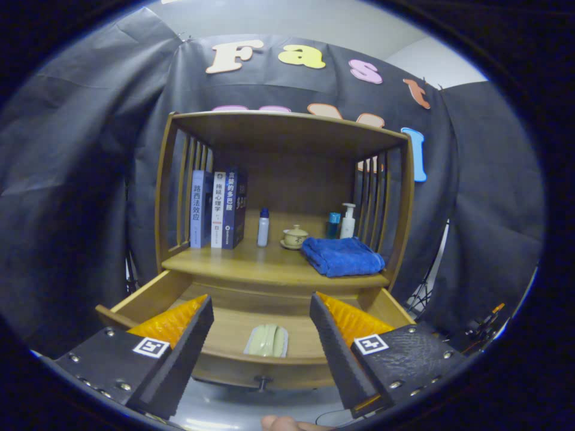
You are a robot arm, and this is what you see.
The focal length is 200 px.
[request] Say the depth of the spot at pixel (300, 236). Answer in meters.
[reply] 0.592 m
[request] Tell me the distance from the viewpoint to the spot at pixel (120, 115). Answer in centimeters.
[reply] 40.6 cm
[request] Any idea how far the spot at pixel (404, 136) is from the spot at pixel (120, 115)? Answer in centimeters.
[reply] 87.7 cm
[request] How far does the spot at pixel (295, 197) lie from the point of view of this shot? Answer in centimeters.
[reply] 70.2 cm
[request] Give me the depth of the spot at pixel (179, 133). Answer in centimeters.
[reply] 60.0 cm
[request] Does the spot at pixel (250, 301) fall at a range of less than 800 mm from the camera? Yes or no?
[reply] yes
